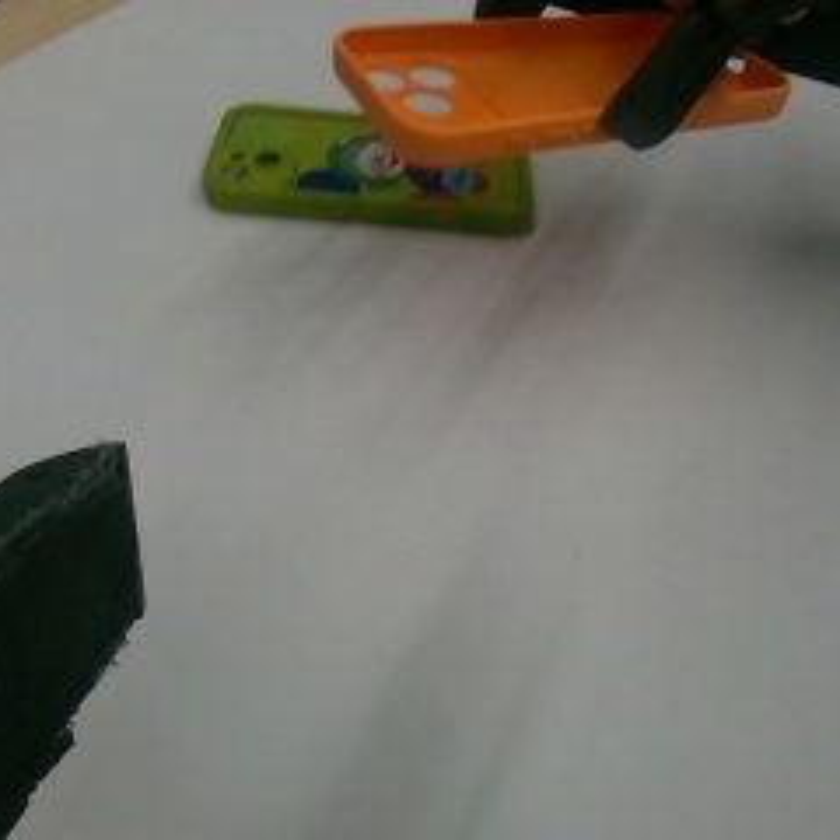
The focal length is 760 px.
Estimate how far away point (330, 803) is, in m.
0.194
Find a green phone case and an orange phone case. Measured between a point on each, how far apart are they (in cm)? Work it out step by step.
Green phone case: at (299, 162), depth ≈ 35.3 cm
Orange phone case: at (481, 92), depth ≈ 25.5 cm
Offset in the image plane ≈ 8.0 cm
Depth offset = 35.3 − 25.5 = 9.8 cm
Distance = √(offset in the image plane² + depth offset²) = √(8.0² + 9.8²) = 12.7 cm
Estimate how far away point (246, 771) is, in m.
0.196
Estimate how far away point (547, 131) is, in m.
0.227
